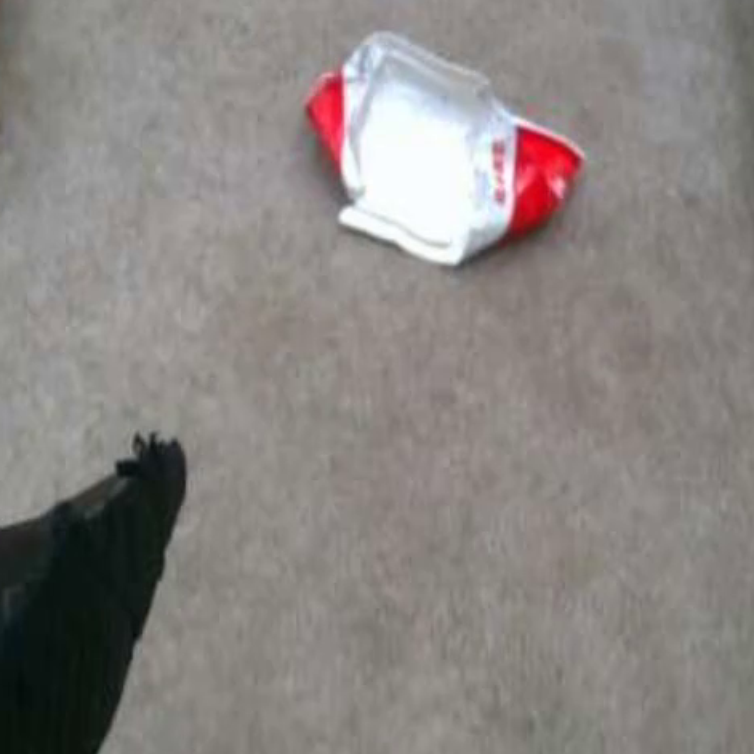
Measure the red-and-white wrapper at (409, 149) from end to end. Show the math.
True span ~ 14.1 cm
Opposite edges: (307, 100), (550, 216)
Span in pixels = sqrt((550 - 307)**2 + (216 - 100)**2) = 269 px
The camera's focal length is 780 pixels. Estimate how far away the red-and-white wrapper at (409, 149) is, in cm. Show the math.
Depth = focal length * true span / span in pixels = 780 * 14.1 / 269 = 40.9 cm
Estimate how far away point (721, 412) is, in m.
0.397
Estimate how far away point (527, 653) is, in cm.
31.3
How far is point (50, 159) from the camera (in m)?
0.420
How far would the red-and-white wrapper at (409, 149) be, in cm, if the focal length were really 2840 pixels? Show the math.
Depth = focal length * true span / span in pixels = 2840 * 14.1 / 269 = 148.9 cm
